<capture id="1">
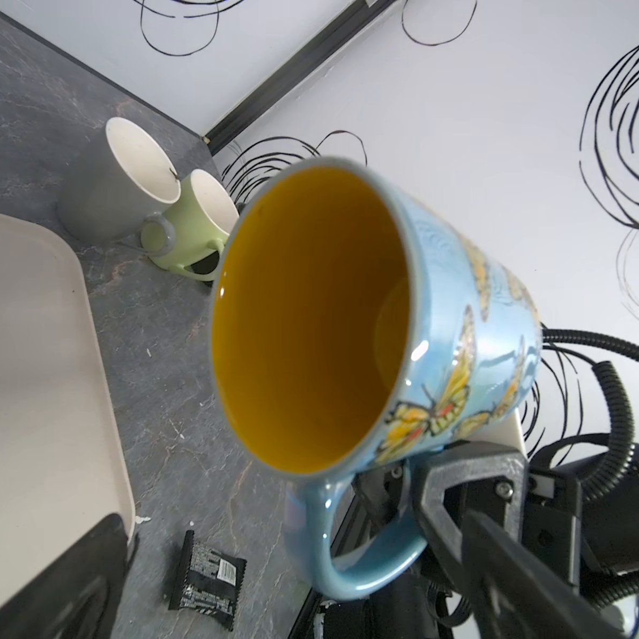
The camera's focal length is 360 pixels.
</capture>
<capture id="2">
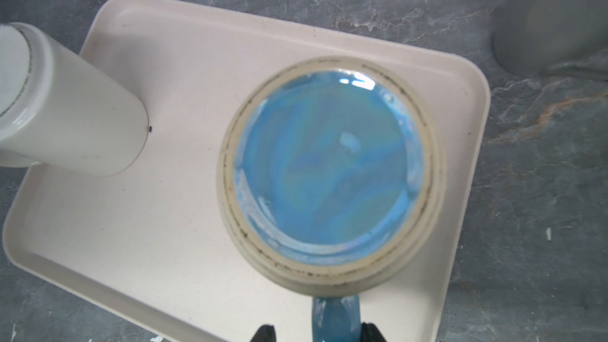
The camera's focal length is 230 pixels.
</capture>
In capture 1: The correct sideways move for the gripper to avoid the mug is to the right.
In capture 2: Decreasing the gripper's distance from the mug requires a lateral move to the left.
